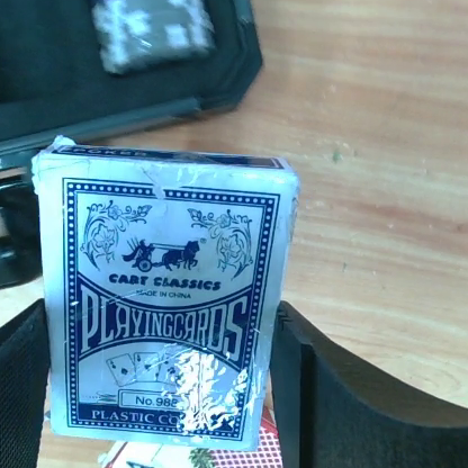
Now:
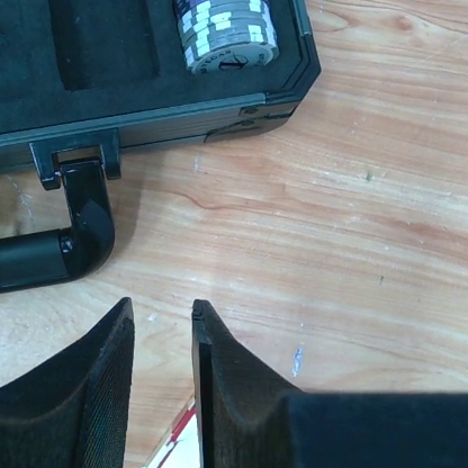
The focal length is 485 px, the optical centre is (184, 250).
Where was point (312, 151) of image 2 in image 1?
[272, 129]
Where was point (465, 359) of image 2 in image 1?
[427, 343]
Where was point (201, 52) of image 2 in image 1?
[118, 58]
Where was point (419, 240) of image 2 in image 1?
[387, 223]
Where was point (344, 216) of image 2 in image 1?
[307, 201]
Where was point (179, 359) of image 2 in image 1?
hidden
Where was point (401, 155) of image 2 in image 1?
[373, 129]
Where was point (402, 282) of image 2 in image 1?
[366, 269]
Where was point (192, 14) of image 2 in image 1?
[104, 10]
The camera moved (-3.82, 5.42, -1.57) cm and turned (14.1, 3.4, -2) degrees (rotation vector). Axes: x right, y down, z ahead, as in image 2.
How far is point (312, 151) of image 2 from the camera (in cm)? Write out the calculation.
Same point in image 1: (272, 129)
Lens distortion: small
Without the rotation = (272, 129) rotated by (-14.1, -3.4, 2) degrees = (242, 254)
Disparity in y = 254 - 151 = 103 px
Pixels from centre = 254 - 250 = 4 px
Depth = (focal length * move down - pixels from centre * move ahead) / disparity = (485 * 5.42 - 4 * (-1.57)) / 103 = (2628.7 - (-6.28)) / 103 = 2634.98 / 103 = 25.6 cm
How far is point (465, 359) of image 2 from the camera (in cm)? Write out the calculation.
Same point in image 1: (427, 343)
Lens distortion: small
Without the rotation = (427, 343) rotated by (-14.1, -3.4, 2) degrees = (405, 480)
Disparity in y = 480 - 359 = 121 px
Pixels from centre = 480 - 250 = 230 px
Depth = (focal length * move down - pixels from centre * move ahead) / disparity = (485 * 5.42 - 230 * (-1.57)) / 121 = (2628.7 - (-361.1)) / 121 = 2989.8 / 121 = 24.7 cm
